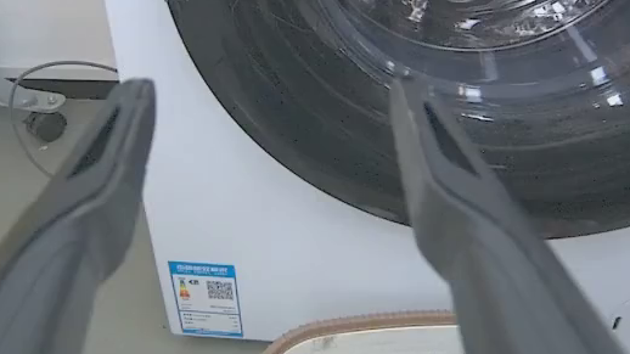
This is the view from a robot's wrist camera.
**Question:** How far does pixel (568, 66) lie from the point of view of this shot?
**Answer:** Roughly 472 millimetres

**Question:** What depth would a depth sensor at the camera report for pixel (166, 321)?
**Answer:** Roughly 743 millimetres

**Question:** When you look at this photo, can you tell me which of the two, pixel (208, 344) or pixel (168, 123), is positioned farther away from the camera that took it?
**Answer:** Pixel (208, 344)

**Question:** What depth would a depth sensor at the camera report for pixel (110, 344)?
**Answer:** Roughly 723 millimetres

**Question:** Need depth of pixel (242, 322) from the camera.
**Answer:** Roughly 661 millimetres

**Question:** Depth reading at pixel (107, 320)?
**Answer:** Roughly 748 millimetres

**Question:** I'd like to know the distance between pixel (166, 321) and pixel (110, 344).
**Answer:** Roughly 67 millimetres

